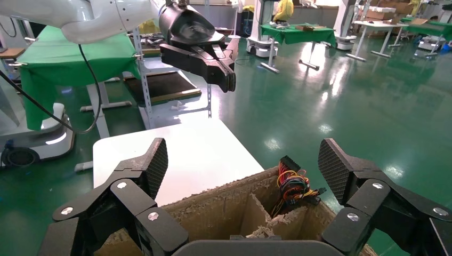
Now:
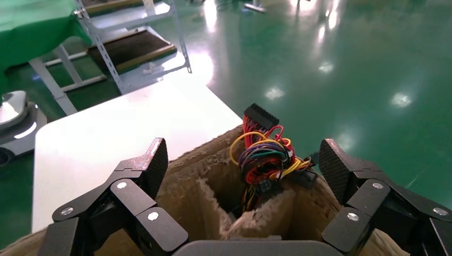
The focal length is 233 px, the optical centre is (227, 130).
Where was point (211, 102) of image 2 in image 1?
[235, 145]
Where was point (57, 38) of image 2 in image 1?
[115, 72]
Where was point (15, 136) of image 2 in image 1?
[46, 142]
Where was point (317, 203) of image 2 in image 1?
[319, 216]
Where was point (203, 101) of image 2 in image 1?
[229, 143]
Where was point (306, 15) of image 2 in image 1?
[312, 82]
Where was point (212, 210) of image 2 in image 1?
[258, 212]
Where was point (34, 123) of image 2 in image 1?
[65, 133]
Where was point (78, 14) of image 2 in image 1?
[137, 57]
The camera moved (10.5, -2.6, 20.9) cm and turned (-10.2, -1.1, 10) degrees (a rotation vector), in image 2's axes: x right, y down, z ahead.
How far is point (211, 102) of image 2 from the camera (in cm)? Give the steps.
In image 1: (235, 145)
Lens distortion: small
Without the rotation = (235, 145) rotated by (10.2, 1.1, -10) degrees = (238, 102)
Shift in x = 238 − 211 = 27 px
Pixels from centre = 238 − 227 = 11 px
Depth = (focal length × move right − pixels from centre × move ahead) ÷ shift = (233 × 10.5 − 11 × 20.9) ÷ 27 = (2446.5 − 229.9) ÷ 27 = 2216.6 ÷ 27 = 82.1 cm
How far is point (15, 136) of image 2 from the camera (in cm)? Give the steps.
In image 1: (46, 142)
Lens distortion: small
Without the rotation = (46, 142) rotated by (10.2, 1.1, -10) degrees = (55, 131)
Shift in x = 55 − 15 = 40 px
Pixels from centre = 55 − 227 = -172 px
Depth = (focal length × move right − pixels from centre × move ahead) ÷ shift = (233 × 10.5 − (-172) × 20.9) ÷ 40 = (2446.5 − (-3594.8)) ÷ 40 = 6041.3 ÷ 40 = 151.0 cm
